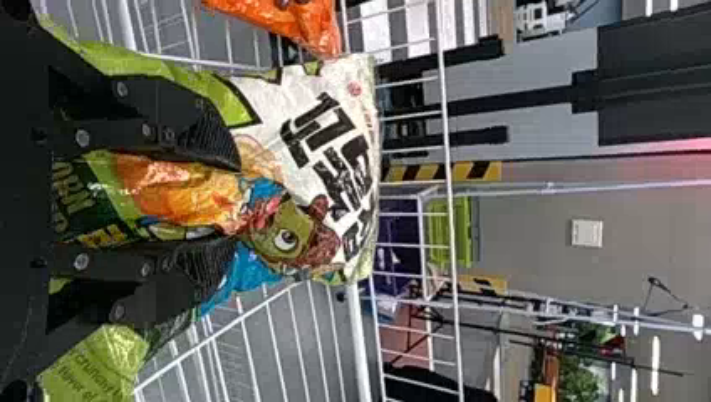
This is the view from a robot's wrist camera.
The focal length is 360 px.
<question>Please compute the straight-line distance between the surface at (x=666, y=270) and the surface at (x=510, y=86). (in feet) Answer in JSON.</question>
<answer>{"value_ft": 3.5}</answer>
<question>camera to the surface at (x=611, y=290) distance pls
(in feet) Answer in JSON.</question>
<answer>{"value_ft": 5.6}</answer>
<question>Quick one: depth of the surface at (x=510, y=86)? (in feet) Answer in JSON.</question>
<answer>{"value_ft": 5.7}</answer>
<question>Tell me the distance from the viewpoint to the surface at (x=669, y=243). (in feet) Answer in JSON.</question>
<answer>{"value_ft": 5.1}</answer>
